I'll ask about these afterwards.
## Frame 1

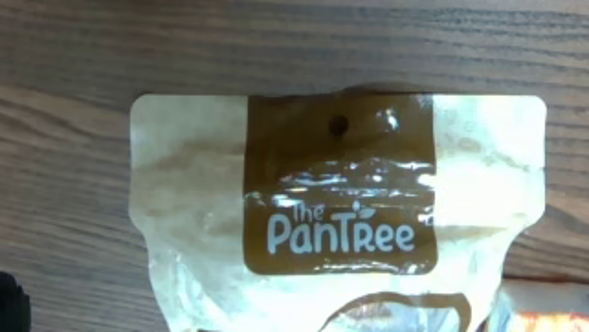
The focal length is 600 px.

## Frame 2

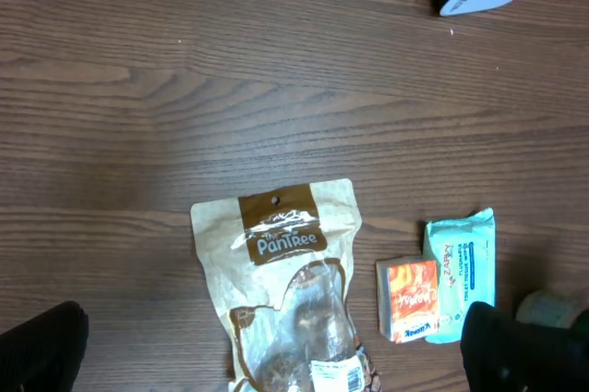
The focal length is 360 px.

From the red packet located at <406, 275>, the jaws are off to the left as seen in the photo.
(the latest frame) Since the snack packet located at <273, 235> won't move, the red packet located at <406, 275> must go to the left in the image to meet it.
